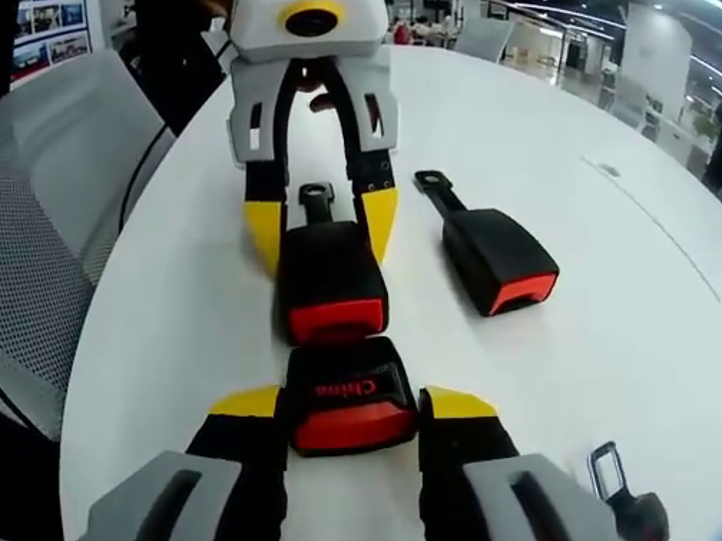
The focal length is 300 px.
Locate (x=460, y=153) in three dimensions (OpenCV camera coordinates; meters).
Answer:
(0.118, -0.134, 0.323)

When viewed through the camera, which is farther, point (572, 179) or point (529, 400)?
point (572, 179)

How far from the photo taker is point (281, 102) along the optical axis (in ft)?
0.483

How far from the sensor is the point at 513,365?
0.145m

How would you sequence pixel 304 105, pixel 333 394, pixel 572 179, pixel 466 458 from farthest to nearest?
pixel 304 105, pixel 572 179, pixel 333 394, pixel 466 458

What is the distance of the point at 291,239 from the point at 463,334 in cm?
11.2

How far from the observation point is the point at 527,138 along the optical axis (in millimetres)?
386

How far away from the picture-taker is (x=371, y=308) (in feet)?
0.454

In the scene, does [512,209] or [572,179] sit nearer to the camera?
[512,209]

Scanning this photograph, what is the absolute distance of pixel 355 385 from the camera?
110 mm

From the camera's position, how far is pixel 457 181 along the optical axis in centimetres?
27.6

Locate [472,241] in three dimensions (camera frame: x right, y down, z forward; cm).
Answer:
(6.7, -1.7, 17.3)

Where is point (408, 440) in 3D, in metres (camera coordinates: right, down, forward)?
(0.020, 0.068, 0.107)

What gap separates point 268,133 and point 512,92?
77.2 centimetres

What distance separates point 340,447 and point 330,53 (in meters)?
0.182

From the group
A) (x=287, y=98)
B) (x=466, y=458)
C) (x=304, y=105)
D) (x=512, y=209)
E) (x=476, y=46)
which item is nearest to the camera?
(x=466, y=458)

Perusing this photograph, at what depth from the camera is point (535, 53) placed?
145.95 inches

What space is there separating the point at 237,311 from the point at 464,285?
0.459 ft

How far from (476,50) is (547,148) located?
60.86 inches

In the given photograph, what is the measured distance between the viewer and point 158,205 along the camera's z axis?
0.252 metres

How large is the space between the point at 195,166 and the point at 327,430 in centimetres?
33.2

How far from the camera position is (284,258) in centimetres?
16.3

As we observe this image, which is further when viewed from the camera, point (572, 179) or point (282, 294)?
point (572, 179)
